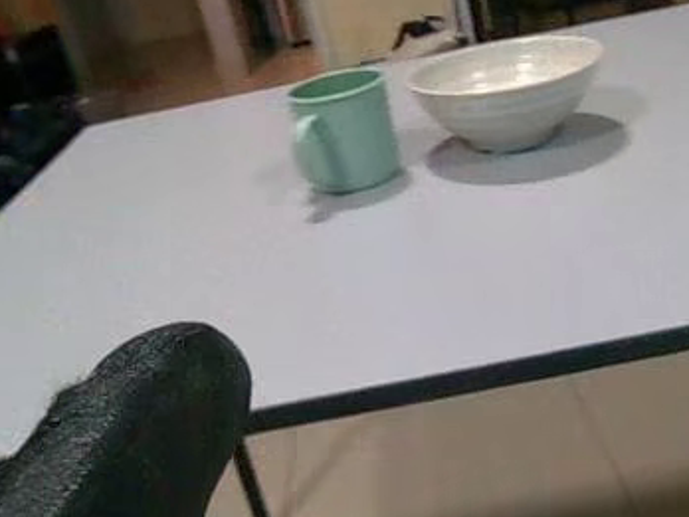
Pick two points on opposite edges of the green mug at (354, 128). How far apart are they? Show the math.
Actual size ≈ 7.3 cm
Edge pixels: (294, 142), (390, 121)
Apparent size = √((390 - 294)² + (142 - 121)²) = 98 px
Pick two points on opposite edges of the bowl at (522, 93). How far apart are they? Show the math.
Actual size ≈ 11.8 cm
Edge pixels: (427, 110), (589, 82)
Apparent size = √((589 - 427)² + (110 - 82)²) = 164 px
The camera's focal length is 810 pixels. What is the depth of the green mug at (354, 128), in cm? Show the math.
Depth = focal length × actual size / apparent size = 810 × 7.3 / 98 = 60.3 cm
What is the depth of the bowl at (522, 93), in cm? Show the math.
Depth = focal length × actual size / apparent size = 810 × 11.8 / 164 = 58.3 cm
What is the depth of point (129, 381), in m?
0.080
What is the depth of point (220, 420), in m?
0.095
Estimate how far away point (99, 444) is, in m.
0.069
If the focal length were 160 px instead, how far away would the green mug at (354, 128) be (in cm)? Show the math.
Depth = focal length × actual size / apparent size = 160 × 7.3 / 98 = 11.9 cm
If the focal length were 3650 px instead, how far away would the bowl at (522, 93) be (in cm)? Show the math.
Depth = focal length × actual size / apparent size = 3650 × 11.8 / 164 = 262.6 cm
